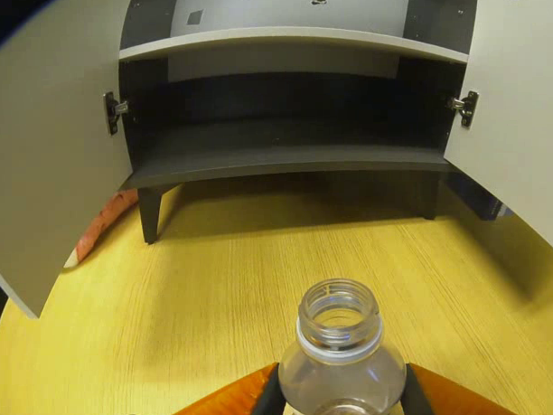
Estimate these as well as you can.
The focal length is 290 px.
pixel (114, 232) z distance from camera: 0.468 metres.
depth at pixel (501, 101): 0.244 metres.
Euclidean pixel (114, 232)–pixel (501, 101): 0.621 metres.
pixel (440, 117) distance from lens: 0.393 metres.
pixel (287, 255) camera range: 0.386 metres.
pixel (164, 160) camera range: 0.392 metres.
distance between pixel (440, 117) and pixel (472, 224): 0.220 metres.
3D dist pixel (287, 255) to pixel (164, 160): 0.234 metres.
